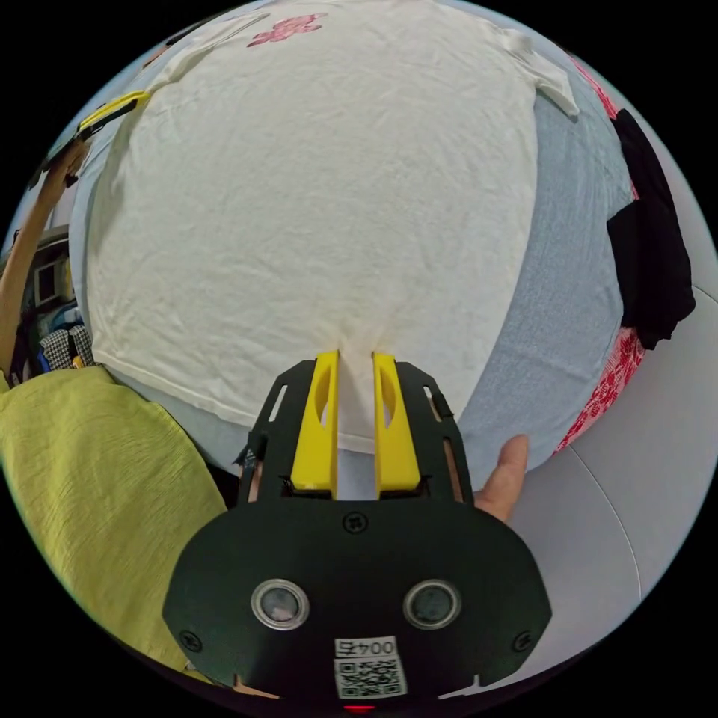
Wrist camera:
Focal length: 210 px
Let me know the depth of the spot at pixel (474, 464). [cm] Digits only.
32.0
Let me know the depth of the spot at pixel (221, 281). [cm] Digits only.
18.8
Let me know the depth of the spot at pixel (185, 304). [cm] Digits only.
19.7
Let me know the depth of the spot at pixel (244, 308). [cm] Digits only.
20.2
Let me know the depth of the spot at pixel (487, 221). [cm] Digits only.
15.7
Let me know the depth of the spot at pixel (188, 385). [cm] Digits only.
24.9
